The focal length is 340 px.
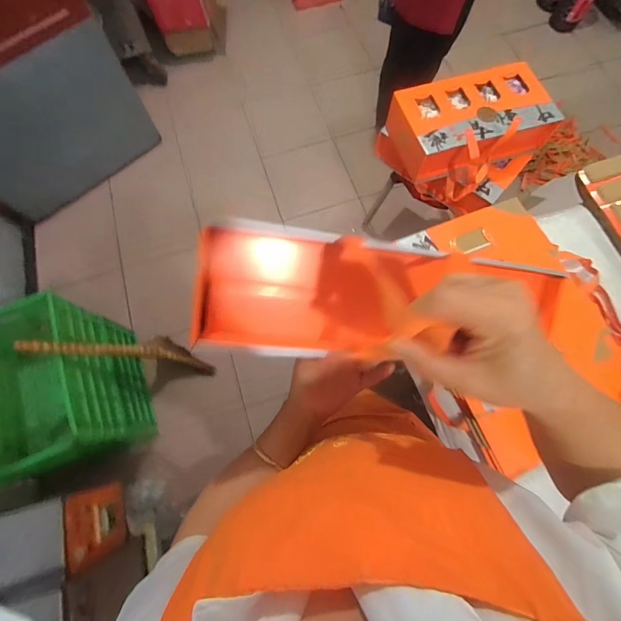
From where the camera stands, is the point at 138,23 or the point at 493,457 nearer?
the point at 493,457

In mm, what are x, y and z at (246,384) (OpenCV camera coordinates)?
(-265, 304, 1403)

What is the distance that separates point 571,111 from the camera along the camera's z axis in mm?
1970

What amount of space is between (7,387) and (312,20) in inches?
93.23

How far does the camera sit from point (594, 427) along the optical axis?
0.841 ft

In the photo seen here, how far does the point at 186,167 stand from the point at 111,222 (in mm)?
468

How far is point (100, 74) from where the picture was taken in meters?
1.466

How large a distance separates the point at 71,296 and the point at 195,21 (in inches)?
60.18

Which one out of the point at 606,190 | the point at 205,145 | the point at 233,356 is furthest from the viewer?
the point at 205,145

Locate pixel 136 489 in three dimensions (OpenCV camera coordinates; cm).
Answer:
(-62.9, 64.8, 123.1)

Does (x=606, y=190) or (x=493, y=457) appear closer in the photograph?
(x=493, y=457)

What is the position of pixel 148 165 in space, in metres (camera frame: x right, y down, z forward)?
(-0.828, -0.744, 1.739)

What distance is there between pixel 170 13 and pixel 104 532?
7.365ft

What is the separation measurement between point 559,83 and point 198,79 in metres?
2.108

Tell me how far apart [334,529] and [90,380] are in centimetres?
113.3

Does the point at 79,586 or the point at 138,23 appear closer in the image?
the point at 79,586

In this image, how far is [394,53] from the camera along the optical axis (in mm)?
1388

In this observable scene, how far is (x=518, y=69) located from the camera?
3.397 feet

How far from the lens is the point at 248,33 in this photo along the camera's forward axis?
206.5cm

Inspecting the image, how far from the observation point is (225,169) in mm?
1732

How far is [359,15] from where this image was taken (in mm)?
1907

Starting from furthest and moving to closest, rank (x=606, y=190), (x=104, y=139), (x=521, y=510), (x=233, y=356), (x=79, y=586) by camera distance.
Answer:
(x=104, y=139), (x=233, y=356), (x=606, y=190), (x=79, y=586), (x=521, y=510)

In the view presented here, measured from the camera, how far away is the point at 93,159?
163.0cm
